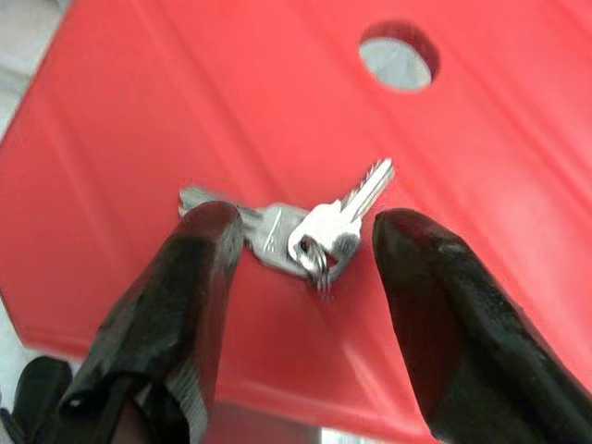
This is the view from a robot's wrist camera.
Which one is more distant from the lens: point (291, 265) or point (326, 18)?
point (326, 18)
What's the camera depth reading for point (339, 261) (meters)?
0.106 meters
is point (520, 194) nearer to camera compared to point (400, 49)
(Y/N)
Y
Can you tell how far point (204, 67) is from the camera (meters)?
0.131 meters
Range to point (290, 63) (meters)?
0.132 meters
